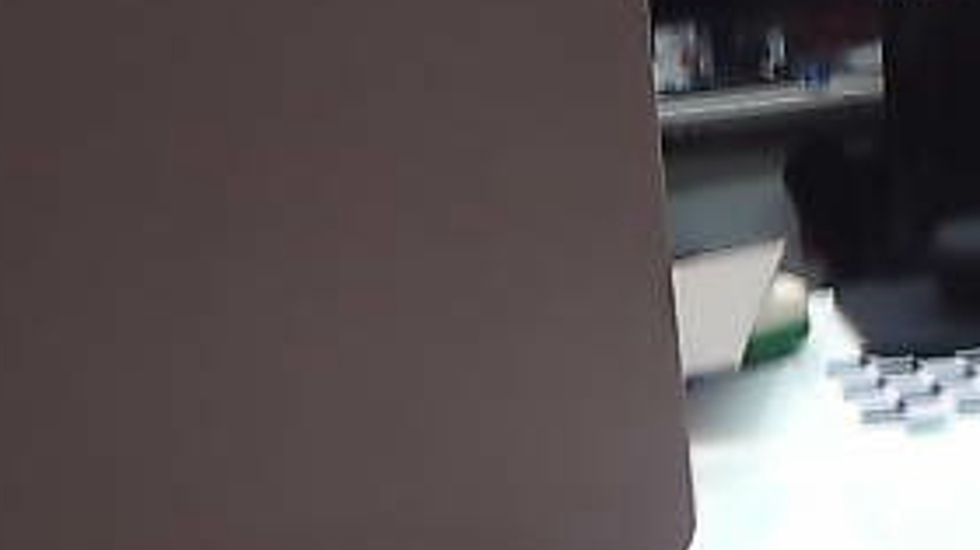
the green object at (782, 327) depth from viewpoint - 126 cm
